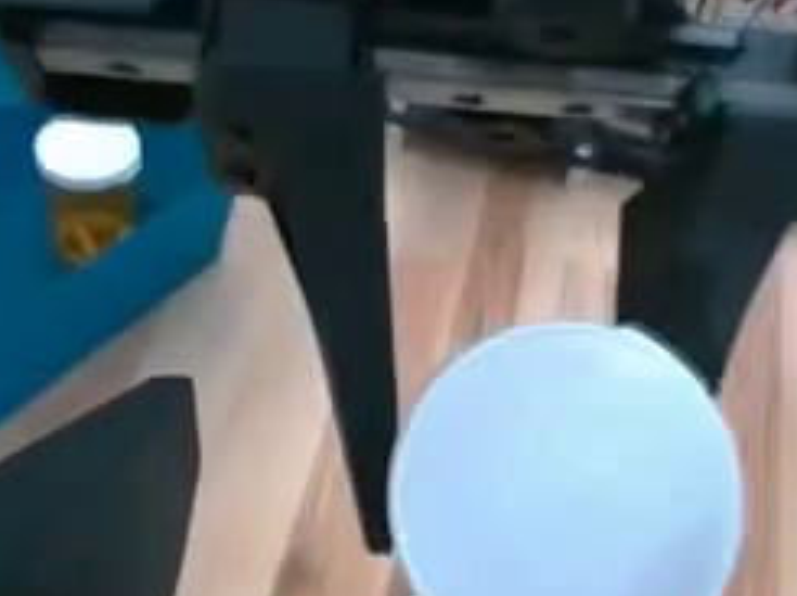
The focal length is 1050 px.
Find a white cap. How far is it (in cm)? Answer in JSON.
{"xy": [89, 151], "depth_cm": 47.4}
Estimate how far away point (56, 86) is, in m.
0.192
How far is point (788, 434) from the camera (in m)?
0.508
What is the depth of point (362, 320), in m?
0.169
